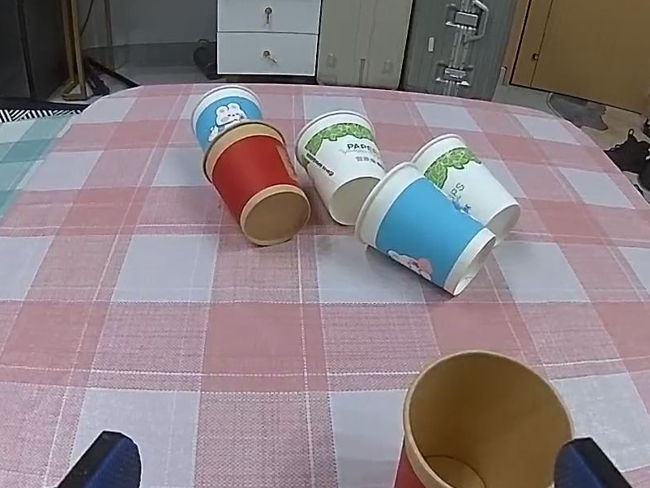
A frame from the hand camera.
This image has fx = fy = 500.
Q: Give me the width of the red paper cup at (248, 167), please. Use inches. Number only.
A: 2
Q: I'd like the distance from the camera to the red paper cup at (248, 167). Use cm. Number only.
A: 36
